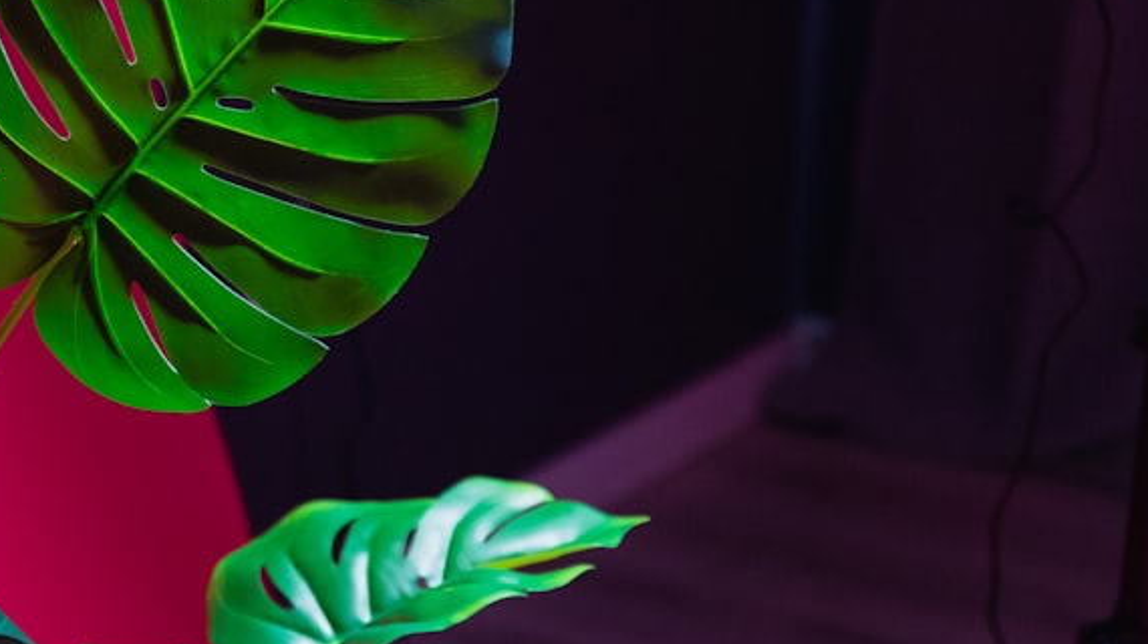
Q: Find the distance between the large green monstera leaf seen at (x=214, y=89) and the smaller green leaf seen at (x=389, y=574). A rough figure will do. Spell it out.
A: one hundred ninety-seven millimetres
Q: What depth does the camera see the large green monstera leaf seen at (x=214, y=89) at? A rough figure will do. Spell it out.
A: one thousand eighty-five millimetres
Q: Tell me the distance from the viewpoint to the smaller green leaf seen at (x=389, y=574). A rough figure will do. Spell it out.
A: one thousand one hundred forty-six millimetres
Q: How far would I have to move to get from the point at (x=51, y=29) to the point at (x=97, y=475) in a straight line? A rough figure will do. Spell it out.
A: five hundred forty-four millimetres
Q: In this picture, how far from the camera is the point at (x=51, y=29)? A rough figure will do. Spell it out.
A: one thousand seventy-six millimetres
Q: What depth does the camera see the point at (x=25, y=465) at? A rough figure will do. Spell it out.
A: one thousand five hundred forty-five millimetres
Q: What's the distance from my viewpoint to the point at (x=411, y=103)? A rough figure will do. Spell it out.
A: one thousand eighty-two millimetres
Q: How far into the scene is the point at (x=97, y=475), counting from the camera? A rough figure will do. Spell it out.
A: one thousand five hundred ninety-one millimetres
